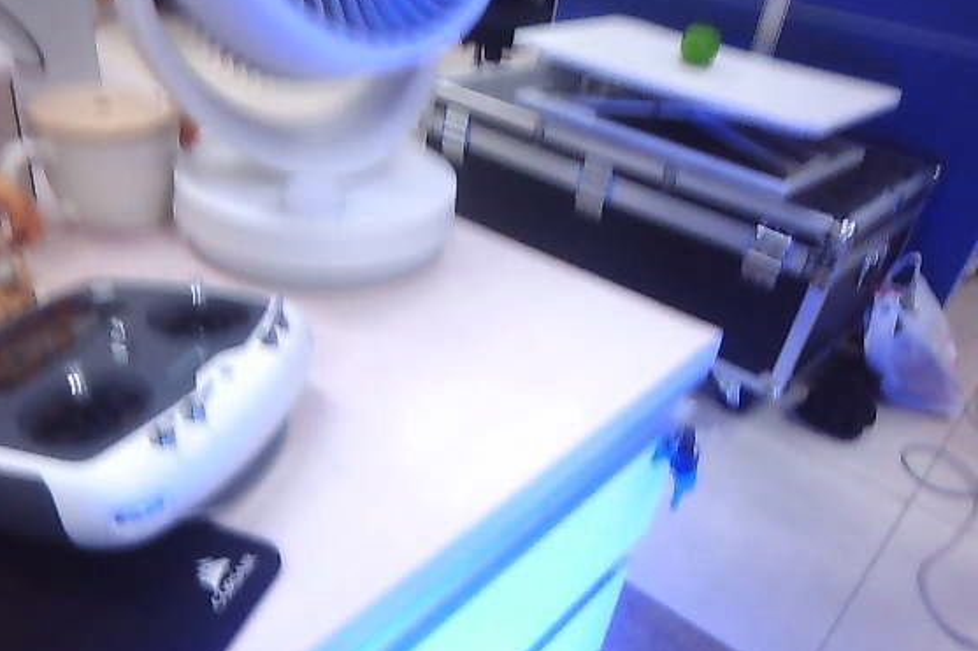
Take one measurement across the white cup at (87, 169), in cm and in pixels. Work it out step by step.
Real size ≈ 10.4 cm
Edges: (80, 221), (99, 87)
Apparent size = √((99 − 80)² + (221 − 87)²) = 135 px
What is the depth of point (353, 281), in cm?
54.3
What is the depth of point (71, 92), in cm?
58.7
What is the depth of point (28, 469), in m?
0.307
